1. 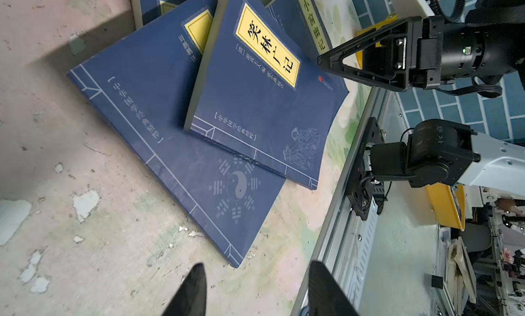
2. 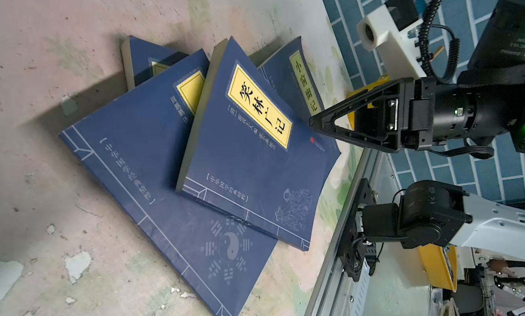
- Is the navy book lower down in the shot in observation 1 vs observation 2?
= no
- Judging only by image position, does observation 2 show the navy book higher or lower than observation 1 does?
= lower
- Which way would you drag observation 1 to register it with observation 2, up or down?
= down
